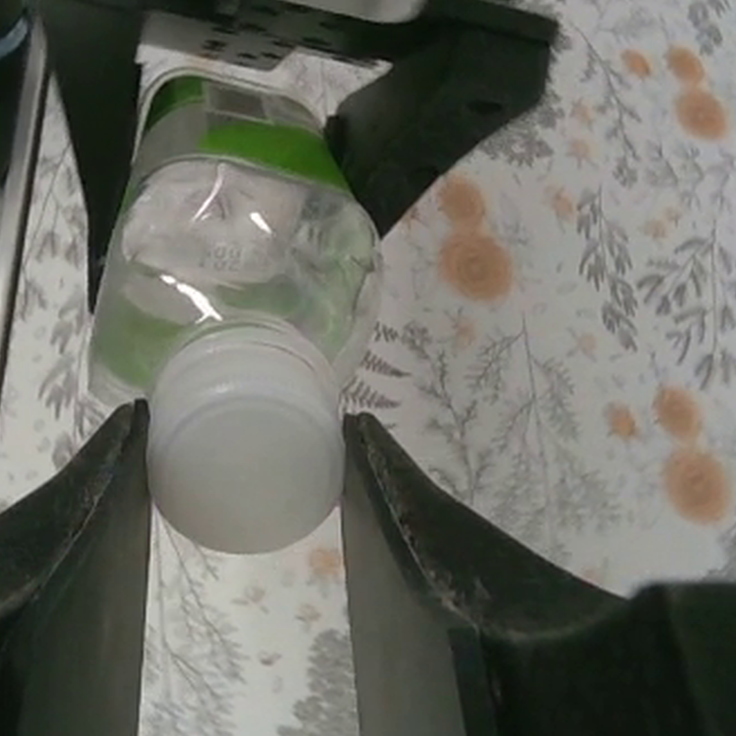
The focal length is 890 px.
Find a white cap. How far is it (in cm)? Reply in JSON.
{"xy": [243, 420], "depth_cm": 13.4}
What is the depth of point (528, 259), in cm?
52.4
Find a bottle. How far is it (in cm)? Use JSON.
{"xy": [225, 263], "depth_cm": 16.5}
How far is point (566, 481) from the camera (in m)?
0.47
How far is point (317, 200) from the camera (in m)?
0.18
